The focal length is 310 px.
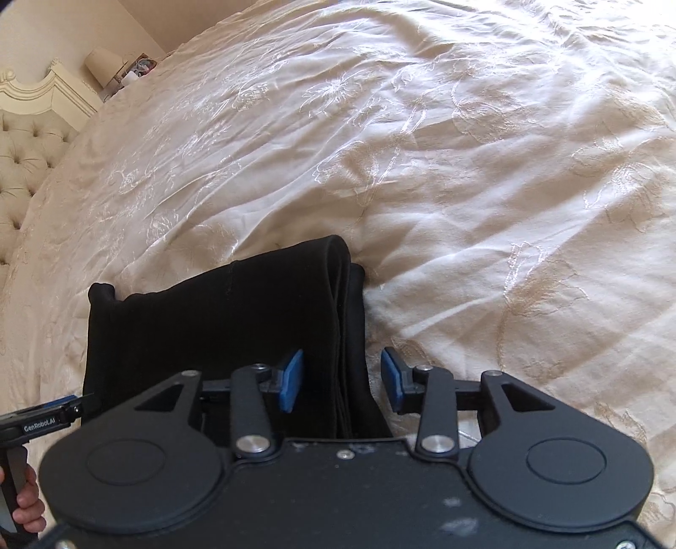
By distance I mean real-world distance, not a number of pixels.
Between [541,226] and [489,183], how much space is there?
40mm

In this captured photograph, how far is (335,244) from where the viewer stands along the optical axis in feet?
0.492

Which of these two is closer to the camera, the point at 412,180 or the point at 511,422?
the point at 511,422

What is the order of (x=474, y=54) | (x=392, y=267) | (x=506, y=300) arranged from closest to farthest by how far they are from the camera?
(x=506, y=300)
(x=392, y=267)
(x=474, y=54)

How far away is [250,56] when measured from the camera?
0.435 m

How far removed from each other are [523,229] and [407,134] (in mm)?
106

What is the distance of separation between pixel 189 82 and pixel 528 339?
2.544 ft

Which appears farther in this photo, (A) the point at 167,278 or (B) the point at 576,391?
(A) the point at 167,278

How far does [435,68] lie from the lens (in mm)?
221

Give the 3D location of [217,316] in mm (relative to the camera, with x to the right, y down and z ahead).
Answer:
(-75, 21, 167)

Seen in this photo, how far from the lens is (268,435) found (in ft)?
0.192

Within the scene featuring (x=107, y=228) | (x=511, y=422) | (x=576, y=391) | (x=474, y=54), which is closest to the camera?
(x=511, y=422)

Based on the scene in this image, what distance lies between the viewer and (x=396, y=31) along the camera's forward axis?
27.4cm

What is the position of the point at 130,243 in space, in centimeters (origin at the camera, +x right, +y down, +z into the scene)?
(-26.0, -4.2, 30.5)

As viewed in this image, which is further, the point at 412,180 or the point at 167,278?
the point at 167,278

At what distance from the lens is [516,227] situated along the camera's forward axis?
0.148 meters

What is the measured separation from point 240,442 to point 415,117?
0.224 m

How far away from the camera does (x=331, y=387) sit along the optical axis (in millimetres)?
127

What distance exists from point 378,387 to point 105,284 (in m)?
0.320

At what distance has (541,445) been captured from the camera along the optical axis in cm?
4.9

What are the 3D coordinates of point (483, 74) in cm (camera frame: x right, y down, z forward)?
(10.8, -16.3, 19.4)

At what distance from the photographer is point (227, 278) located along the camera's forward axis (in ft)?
0.550

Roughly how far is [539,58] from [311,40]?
31.5 centimetres
